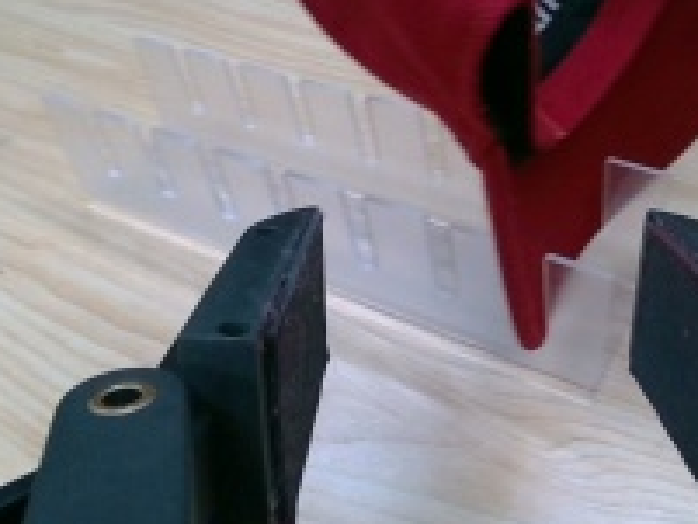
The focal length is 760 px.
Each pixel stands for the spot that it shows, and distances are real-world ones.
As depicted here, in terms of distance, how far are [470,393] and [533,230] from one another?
0.09m

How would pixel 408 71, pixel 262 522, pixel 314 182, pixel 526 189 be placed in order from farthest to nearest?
pixel 314 182, pixel 526 189, pixel 408 71, pixel 262 522

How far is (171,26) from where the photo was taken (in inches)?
22.81

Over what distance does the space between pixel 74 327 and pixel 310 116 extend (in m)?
0.15

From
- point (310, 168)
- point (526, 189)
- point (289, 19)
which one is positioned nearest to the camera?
point (526, 189)

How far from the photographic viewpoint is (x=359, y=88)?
1.581 ft

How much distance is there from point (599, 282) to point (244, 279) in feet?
0.63

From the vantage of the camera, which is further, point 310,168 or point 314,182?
point 310,168

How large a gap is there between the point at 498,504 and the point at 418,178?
0.17 m

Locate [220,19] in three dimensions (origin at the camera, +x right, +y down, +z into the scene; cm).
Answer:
(-9.6, -18.4, 57.8)

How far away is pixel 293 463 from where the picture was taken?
0.09 metres

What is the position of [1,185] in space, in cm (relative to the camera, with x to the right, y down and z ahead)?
(-19.6, -4.4, 44.7)

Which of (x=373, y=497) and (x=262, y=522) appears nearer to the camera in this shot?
(x=262, y=522)

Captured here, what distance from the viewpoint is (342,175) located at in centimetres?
39.9

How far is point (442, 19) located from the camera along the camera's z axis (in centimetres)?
14.7

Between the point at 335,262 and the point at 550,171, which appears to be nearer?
the point at 550,171

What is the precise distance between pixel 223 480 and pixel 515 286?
0.502 feet

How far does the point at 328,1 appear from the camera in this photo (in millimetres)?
182

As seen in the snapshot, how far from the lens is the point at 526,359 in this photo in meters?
0.30

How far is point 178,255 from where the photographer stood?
1.264 feet

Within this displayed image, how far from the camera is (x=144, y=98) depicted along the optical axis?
1.648 feet

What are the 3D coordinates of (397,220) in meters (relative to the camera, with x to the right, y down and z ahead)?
(0.019, -0.016, 0.290)

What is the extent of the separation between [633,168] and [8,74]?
1.451ft
